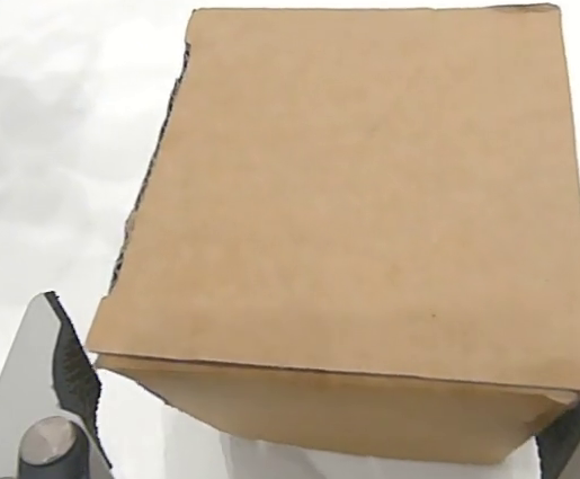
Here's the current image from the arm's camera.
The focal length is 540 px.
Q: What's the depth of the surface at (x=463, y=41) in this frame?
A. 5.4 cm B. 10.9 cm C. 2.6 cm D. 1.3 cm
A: B
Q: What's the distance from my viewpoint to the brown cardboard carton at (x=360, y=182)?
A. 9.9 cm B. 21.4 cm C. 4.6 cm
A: A
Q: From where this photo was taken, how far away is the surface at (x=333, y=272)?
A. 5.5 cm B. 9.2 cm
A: B
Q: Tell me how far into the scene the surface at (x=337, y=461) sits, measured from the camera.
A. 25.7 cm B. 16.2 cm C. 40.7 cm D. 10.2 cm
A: B
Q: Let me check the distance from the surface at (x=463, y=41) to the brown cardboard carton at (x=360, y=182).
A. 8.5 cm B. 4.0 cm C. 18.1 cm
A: B
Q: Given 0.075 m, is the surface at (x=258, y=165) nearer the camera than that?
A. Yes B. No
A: B
